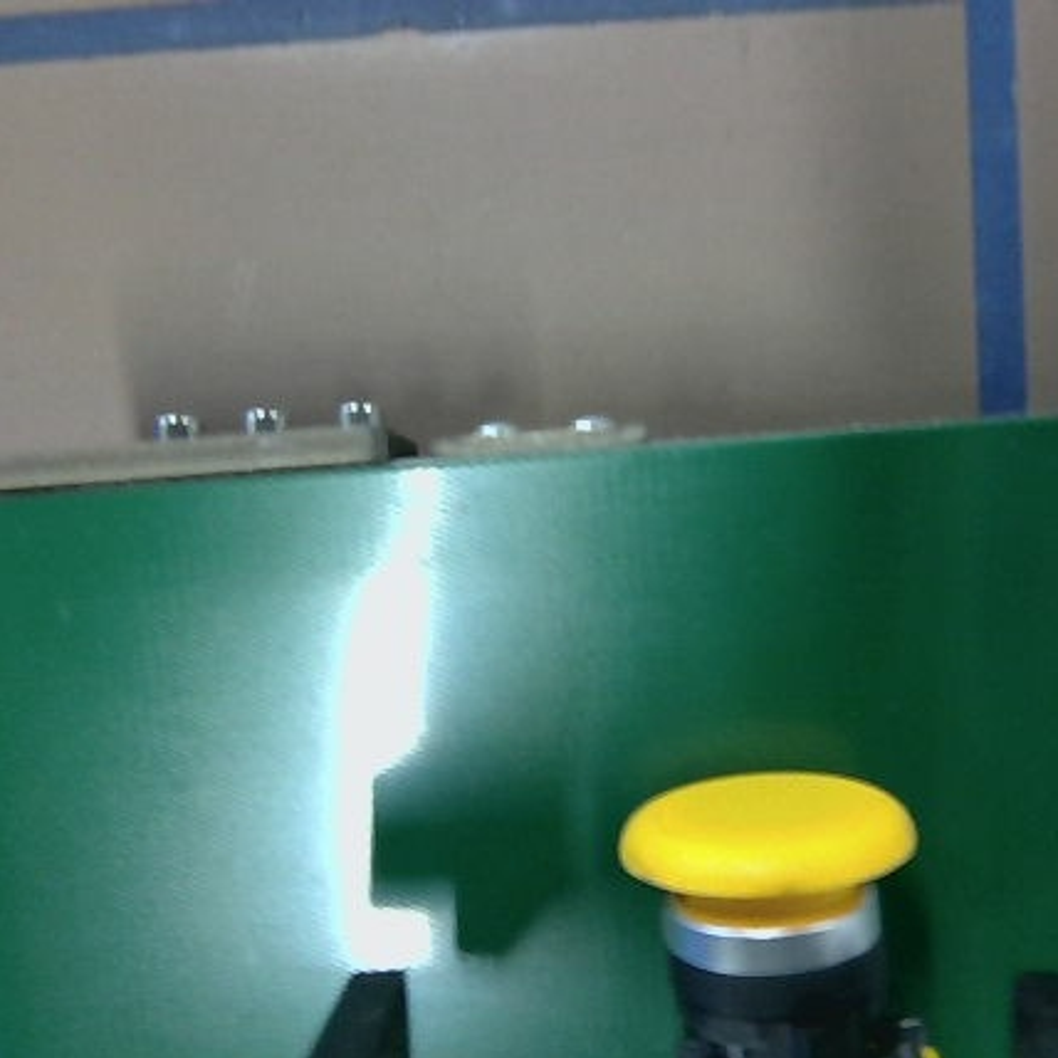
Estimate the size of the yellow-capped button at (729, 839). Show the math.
Physical size ≈ 4.2 cm
Opposite edges: (621, 837), (915, 843)
Apparent size = √((915 - 621)² + (843 - 837)²) = 294 px
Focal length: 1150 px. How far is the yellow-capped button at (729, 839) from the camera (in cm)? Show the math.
Depth = focal length · physical size / apparent size = 1150 · 4.2 / 294 = 16.4 cm
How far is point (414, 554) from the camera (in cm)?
17.3
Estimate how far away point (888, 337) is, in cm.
23.8
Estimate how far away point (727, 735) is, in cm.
17.4
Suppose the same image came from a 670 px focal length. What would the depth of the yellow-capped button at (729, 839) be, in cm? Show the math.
Depth = focal length · physical size / apparent size = 670 · 4.2 / 294 = 9.6 cm
